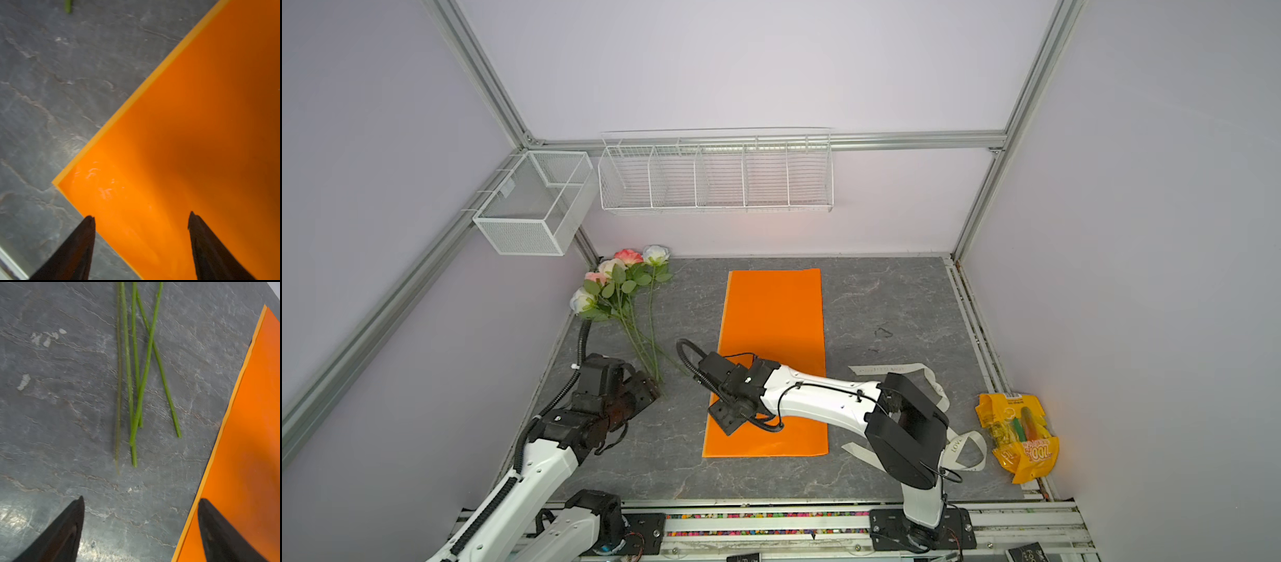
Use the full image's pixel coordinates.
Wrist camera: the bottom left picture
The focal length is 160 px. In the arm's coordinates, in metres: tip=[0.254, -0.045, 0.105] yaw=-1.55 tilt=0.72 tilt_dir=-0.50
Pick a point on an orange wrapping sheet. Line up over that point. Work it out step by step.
Orange wrapping sheet: at (274, 427)
Going straight down, the gripper lands at: (101, 478)
Error right in the picture ≈ 0.336 m
Error up in the picture ≈ 0.065 m
Picture right, in the arm's axes = (cos(yaw), sin(yaw)) = (cos(-1.55), sin(-1.55)) = (0.021, -1.000)
Picture up, in the arm's axes = (-sin(yaw), cos(yaw)) = (1.000, 0.021)
Move = error right × picture right + error up × picture up = 0.336 × (0.021, -1.000) + 0.065 × (1.000, 0.021) = (0.072, -0.335) m
Goal = tip + move = (0.254, -0.045) + (0.072, -0.335) = (0.326, -0.380) m
Distance to move = √(0.072² + (-0.335)²) = 0.343 m
Lined up to begin with (within 0.02 m)? 0.343 ≥ 0.02, so no
